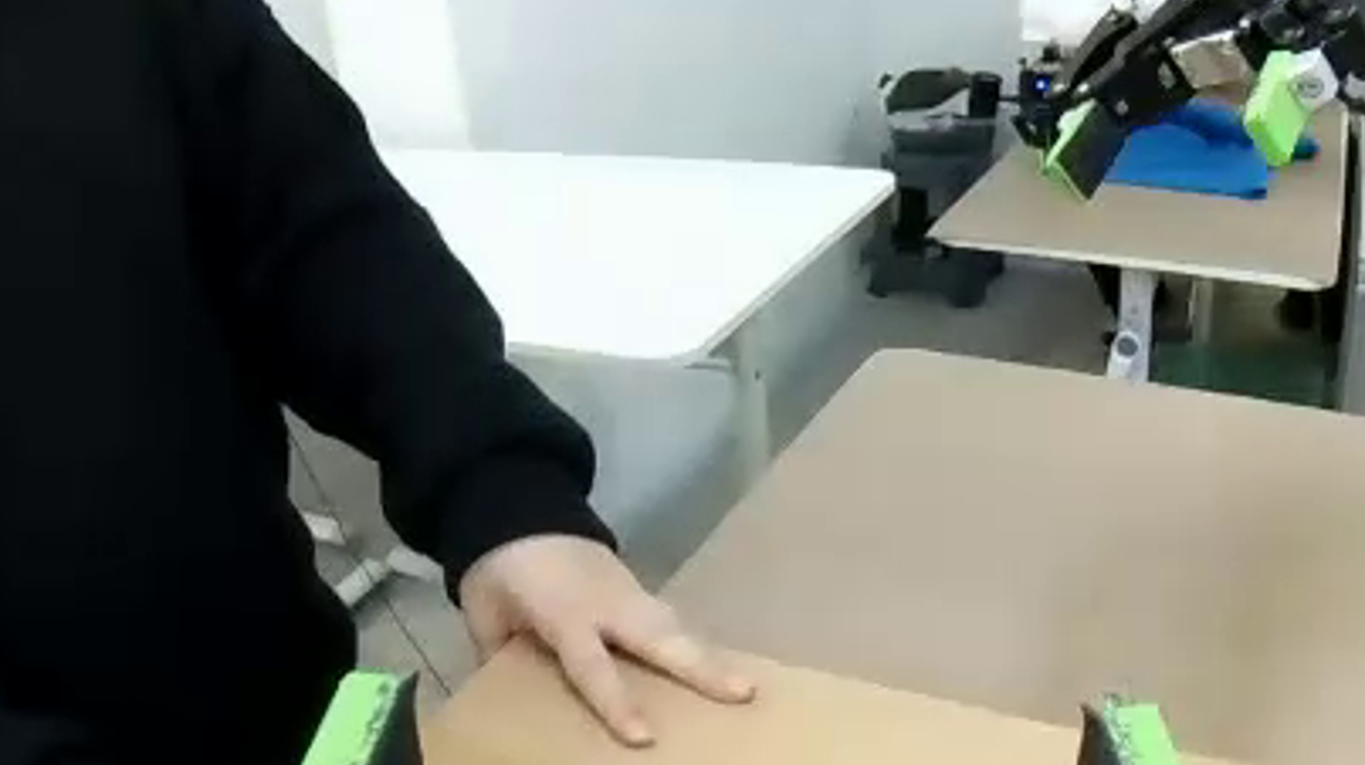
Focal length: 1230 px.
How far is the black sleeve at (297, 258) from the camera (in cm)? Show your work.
Actual span: about 11.1 cm
Endpoints: (230, 306), (399, 188)
Span in pixels = sqrt((399 - 230)^2 + (306 - 188)^2) = 206 px
Distance from the camera = focal length * actual span / span in pixels = 1230 * 11.1 / 206 = 66.3 cm
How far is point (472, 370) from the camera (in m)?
0.61
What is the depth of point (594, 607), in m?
0.56
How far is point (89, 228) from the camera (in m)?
0.50
